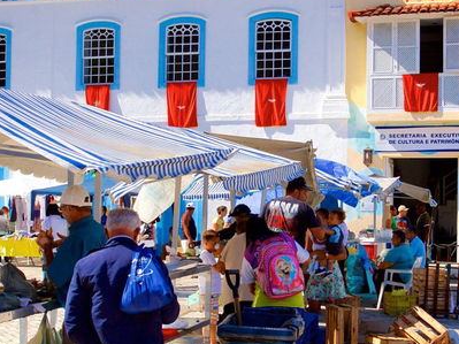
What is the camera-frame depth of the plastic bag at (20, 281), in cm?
496.1
